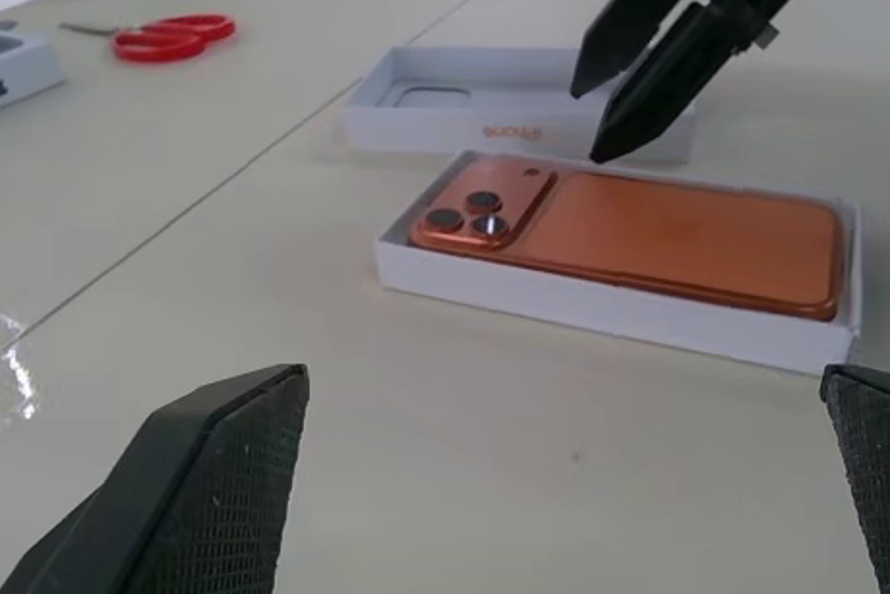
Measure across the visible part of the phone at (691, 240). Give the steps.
True span ≈ 15.9 cm
Edges: (431, 199), (844, 265)
Span in the image = √((844 - 431)² + (265 - 199)²) = 418 px
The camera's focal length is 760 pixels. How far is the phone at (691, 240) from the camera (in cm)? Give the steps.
Distance from the camera = focal length · true span / span in the image = 760 · 15.9 / 418 = 28.9 cm
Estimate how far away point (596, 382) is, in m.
0.25
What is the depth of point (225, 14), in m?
0.63
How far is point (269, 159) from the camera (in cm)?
40.2
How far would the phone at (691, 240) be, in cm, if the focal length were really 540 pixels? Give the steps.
Distance from the camera = focal length · true span / span in the image = 540 · 15.9 / 418 = 20.5 cm
